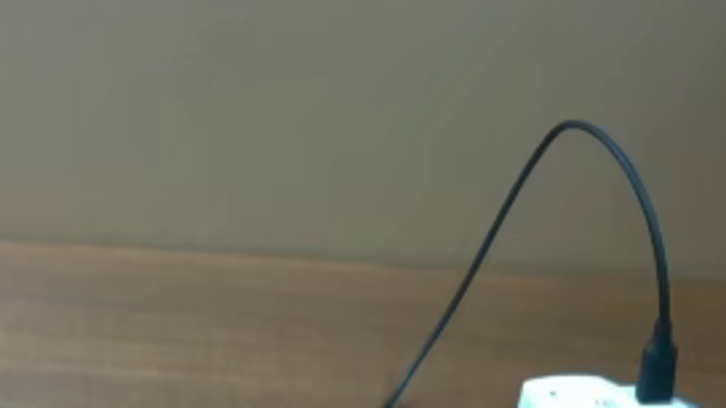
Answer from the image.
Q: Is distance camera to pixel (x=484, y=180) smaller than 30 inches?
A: Yep
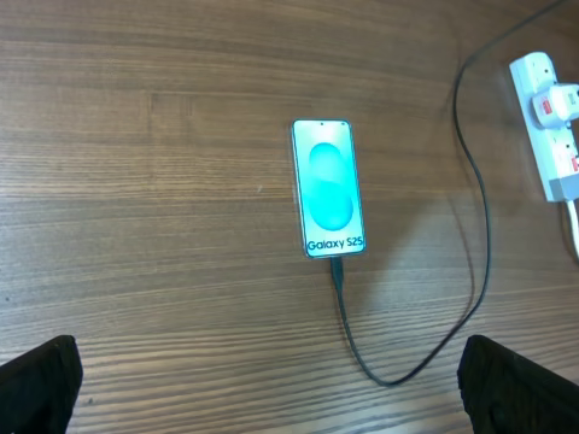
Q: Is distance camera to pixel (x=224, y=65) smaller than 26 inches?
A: Yep
